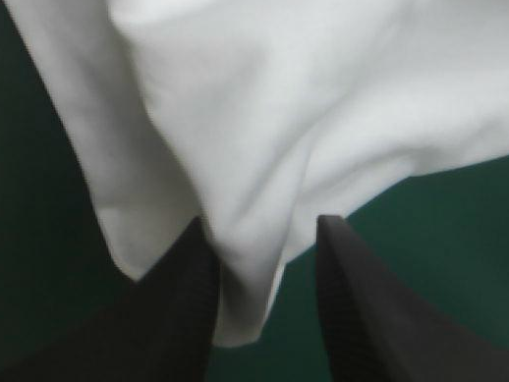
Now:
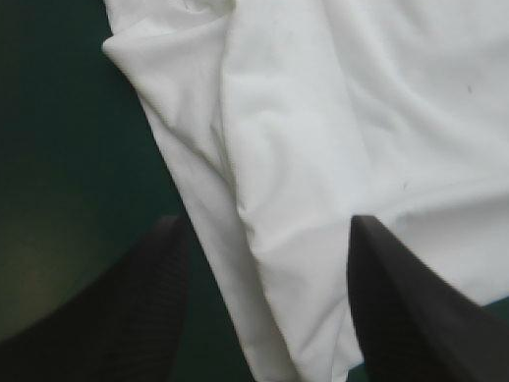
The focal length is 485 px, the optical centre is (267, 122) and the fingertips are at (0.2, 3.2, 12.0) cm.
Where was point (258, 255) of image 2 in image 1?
[130, 29]
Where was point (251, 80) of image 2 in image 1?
out of view
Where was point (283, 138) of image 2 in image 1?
out of view
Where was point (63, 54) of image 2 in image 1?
out of view
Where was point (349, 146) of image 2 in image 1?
out of view
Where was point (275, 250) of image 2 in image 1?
[169, 22]
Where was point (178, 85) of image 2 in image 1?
out of view
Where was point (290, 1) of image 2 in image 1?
out of view
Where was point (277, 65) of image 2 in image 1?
out of view
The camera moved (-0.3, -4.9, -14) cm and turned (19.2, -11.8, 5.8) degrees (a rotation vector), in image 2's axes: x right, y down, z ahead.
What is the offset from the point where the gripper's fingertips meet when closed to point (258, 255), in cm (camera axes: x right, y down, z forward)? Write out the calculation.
Match in image 1: (130, 29)
Lens distortion: small
Corrected for the turn = (130, 29) rotated by (-19.2, 11.8, -5.8) degrees = (234, 203)
Parallax in y = 203 - 255 = -52 px
Pixels from centre = 203 - 122 = 81 px
Depth = (focal length × move down - pixels from centre × move ahead) / parallax = (485 × (-4.9) - 81 × (-14)) / (-52) = (-2376.5 - (-1134)) / (-52) = -1242.5 / (-52) = 23.9 cm
Right of the camera = (x - centre x) × depth / focal length = (258 - 267) × 23.9 / 485 = -0.4 cm
Down from the camera = (y - centre y) × depth / focal length = (255 - 122) × 23.9 / 485 = 6.6 cm
Offset = (right, down, depth) - fingertips = (-0.4, 6.6, 23.9) - (0.2, 3.2, 12.0) = (-0.6, 3.4, 11.9) cm
If I closed now, would that point be between the fingertips? no
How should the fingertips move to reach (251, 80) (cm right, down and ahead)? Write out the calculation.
Match in image 1: out of view, so can't triangulate
Estimated depth ≈ 27.9 cm
Right of the camera = (x - centre x) × depth / focal length = (251 - 267) × 27.9 / 485 = -0.9 cm
Down from the camera = (y - centre y) × depth / focal length = (80 - 122) × 27.9 / 485 = -2.4 cm
Offset = (right, down, depth) - fingertips = (-0.9, -2.4, 27.9) - (0.2, 3.2, 12.0) = (-1.1, -5.6, 15.9) cm
If I closed now, would that point be between the fingertips? no
